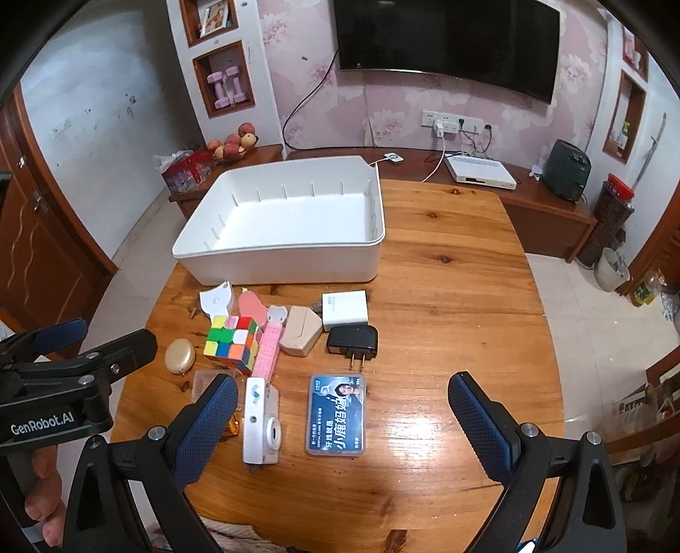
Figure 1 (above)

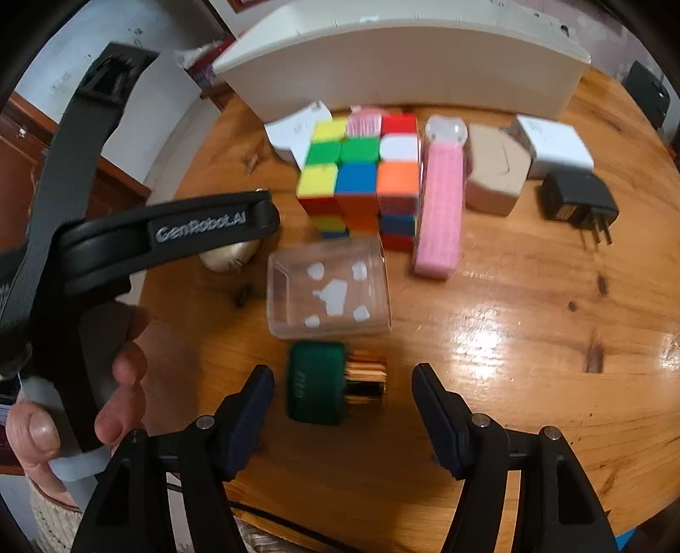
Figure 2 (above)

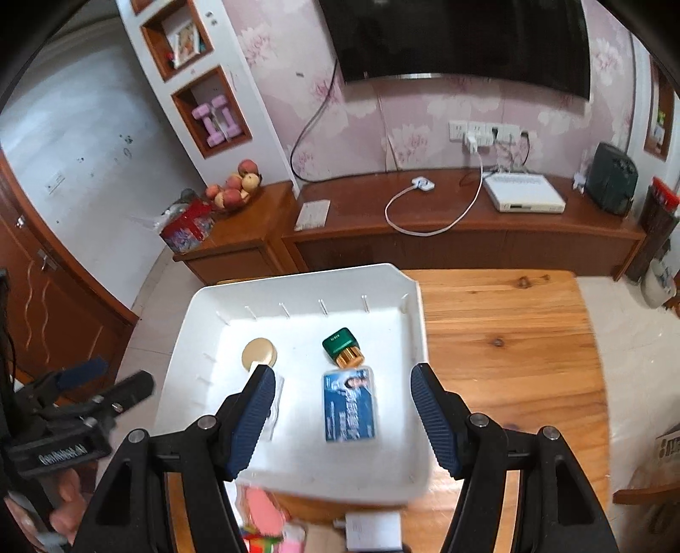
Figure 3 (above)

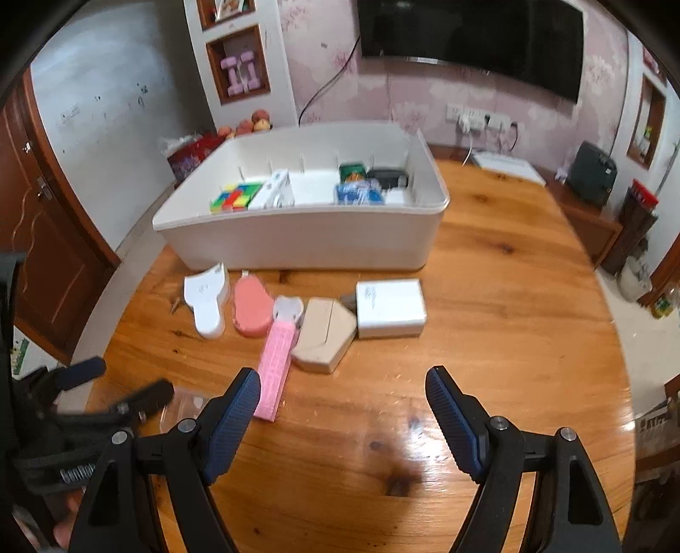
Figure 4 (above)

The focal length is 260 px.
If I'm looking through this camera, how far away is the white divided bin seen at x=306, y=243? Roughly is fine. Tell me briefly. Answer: Estimated at 24 cm.
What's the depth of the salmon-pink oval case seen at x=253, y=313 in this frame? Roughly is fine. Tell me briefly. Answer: I'd say 23 cm.
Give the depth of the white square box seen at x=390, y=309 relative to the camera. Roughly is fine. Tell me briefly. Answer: 21 cm or so.
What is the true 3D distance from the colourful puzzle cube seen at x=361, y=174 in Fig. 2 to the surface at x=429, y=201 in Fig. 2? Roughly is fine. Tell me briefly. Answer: Around 4 cm, point to point.
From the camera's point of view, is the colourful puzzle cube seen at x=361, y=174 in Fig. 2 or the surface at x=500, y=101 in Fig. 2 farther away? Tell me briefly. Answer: I'd go with the surface at x=500, y=101 in Fig. 2.
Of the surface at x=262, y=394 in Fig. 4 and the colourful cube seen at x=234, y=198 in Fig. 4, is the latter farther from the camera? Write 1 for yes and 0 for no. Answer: 1
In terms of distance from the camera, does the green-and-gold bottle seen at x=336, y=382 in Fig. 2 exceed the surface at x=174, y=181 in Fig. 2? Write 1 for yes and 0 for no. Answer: 0
